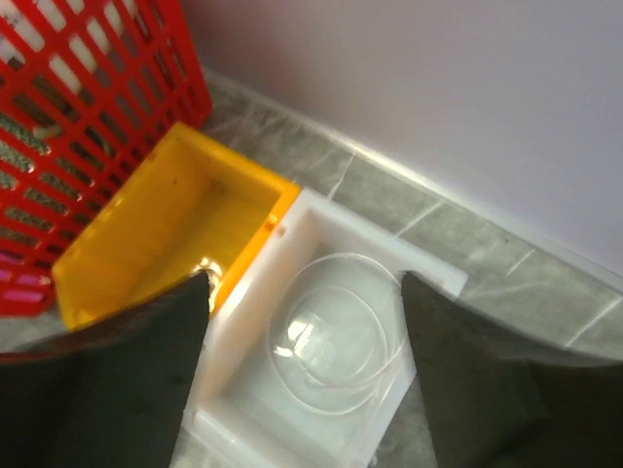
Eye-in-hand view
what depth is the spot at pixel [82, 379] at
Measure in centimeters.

Roughly 6.7 cm from the viewpoint.

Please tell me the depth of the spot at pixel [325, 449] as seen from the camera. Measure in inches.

10.6 in, roughly.

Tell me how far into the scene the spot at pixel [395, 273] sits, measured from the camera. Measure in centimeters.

27.8 cm, roughly.

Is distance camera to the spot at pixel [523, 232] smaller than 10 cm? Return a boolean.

False

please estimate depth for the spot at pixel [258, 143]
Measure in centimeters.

Roughly 37.9 cm.

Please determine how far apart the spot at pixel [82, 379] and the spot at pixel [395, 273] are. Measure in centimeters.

Estimated: 23.2 cm.

